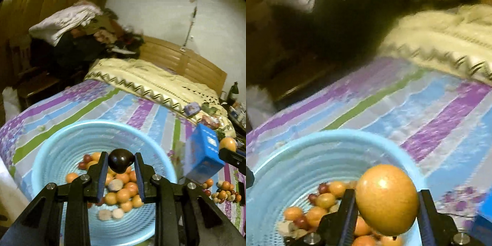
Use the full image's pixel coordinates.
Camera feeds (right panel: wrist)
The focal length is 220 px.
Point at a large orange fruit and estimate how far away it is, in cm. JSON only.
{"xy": [387, 199], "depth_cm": 10.4}
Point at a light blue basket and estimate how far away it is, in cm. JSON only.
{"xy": [273, 182], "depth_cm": 41.5}
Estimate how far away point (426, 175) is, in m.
0.459
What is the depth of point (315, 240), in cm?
7.7
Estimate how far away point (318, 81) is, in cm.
116.3
